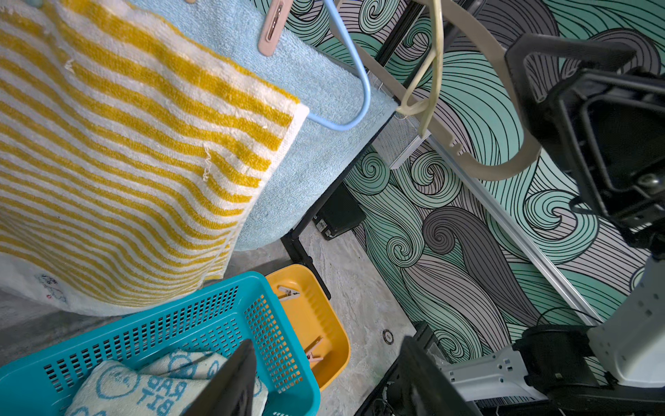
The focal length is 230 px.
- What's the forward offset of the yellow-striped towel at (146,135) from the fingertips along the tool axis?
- 0.093 metres along the approach axis.
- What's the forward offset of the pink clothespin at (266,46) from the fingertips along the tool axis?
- 0.146 metres along the approach axis.
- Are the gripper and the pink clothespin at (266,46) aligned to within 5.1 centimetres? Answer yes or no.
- no
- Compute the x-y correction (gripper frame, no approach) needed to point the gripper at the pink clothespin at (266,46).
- The alignment correction needed for the pink clothespin at (266,46) in gripper coordinates is 0.046 metres to the left and 0.113 metres up.
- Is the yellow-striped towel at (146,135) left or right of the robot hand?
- Left!
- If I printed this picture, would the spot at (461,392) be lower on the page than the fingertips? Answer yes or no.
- Yes.
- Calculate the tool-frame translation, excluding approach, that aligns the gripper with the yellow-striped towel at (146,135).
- Move 0.117 metres to the left and 0.062 metres up.
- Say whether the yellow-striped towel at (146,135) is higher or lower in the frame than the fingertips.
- The yellow-striped towel at (146,135) is higher in the frame.
